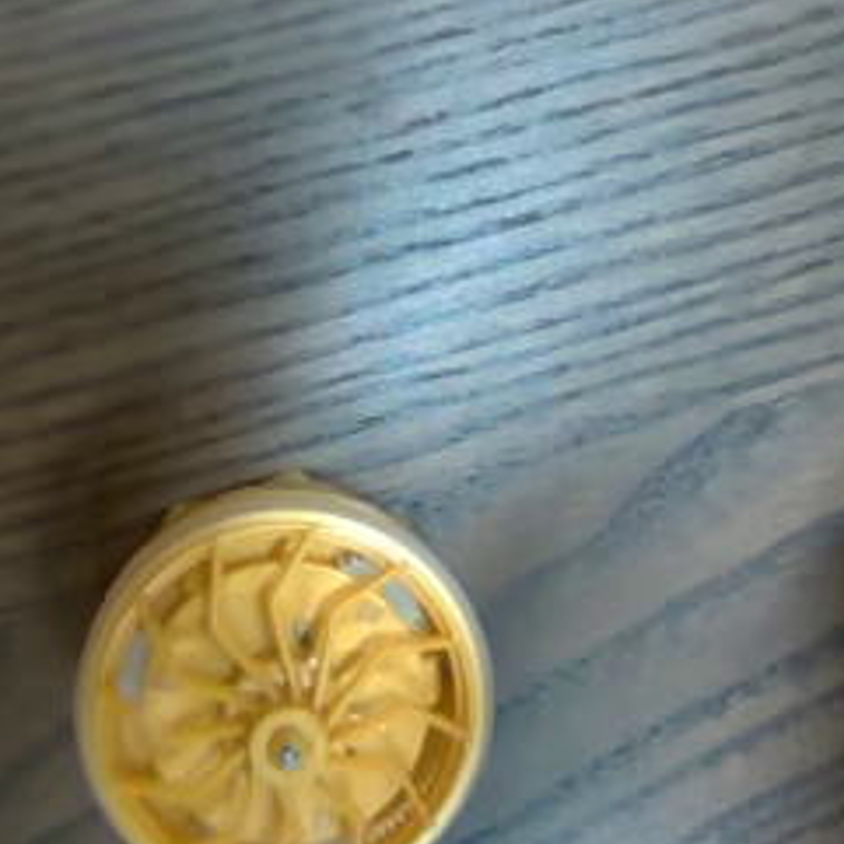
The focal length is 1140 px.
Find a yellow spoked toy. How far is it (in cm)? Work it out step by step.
Position in the image: (285, 670)
Edges: (131, 561), (432, 839)
Apparent size = sqrt((432 - 131)^2 + (839 - 561)^2) = 410 px
Physical size ≈ 5.2 cm
Depth = focal length * physical size / apparent size = 1140 * 5.2 / 410 = 14.5 cm
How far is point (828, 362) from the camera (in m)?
0.17
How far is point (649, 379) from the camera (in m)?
0.17
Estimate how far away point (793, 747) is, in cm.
16.9
